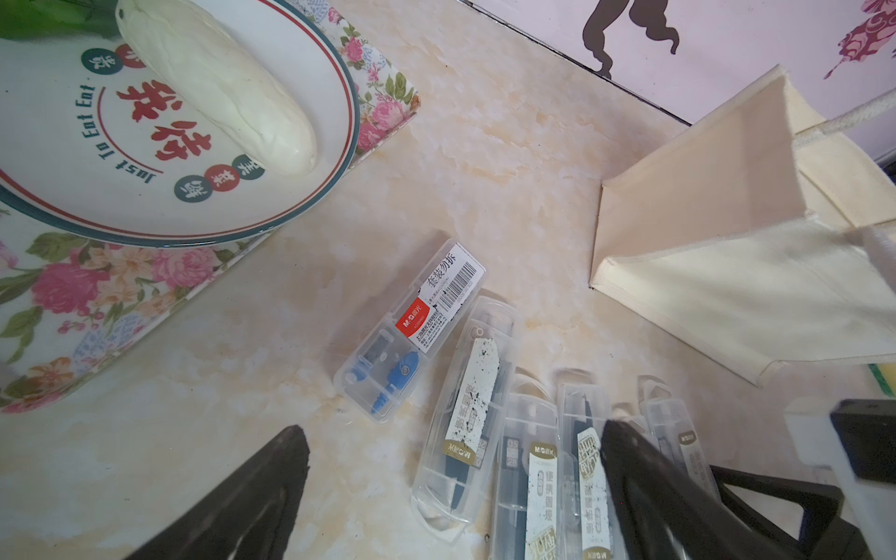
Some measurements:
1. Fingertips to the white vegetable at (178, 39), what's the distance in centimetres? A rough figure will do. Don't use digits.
Twenty-three centimetres
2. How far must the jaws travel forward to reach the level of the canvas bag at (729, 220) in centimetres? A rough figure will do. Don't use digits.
Thirteen centimetres
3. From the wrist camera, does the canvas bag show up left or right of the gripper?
Right
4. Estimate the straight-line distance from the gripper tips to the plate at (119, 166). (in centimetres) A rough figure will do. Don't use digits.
Twenty-three centimetres
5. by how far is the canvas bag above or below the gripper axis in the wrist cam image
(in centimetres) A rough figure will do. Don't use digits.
Up two centimetres
